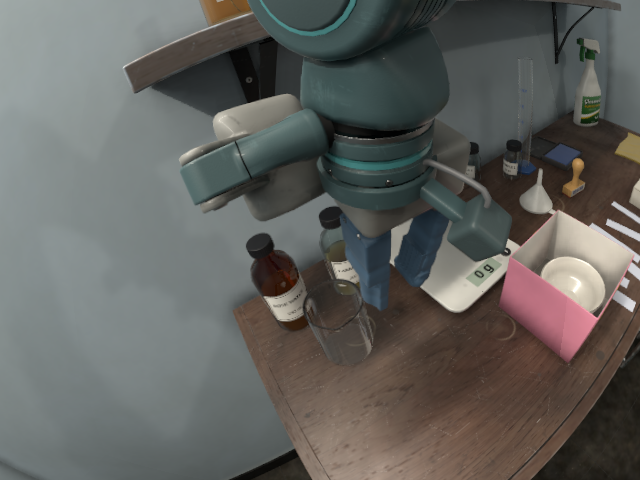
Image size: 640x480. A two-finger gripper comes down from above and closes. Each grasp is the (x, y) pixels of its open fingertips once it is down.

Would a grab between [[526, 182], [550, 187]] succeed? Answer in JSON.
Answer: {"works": true}

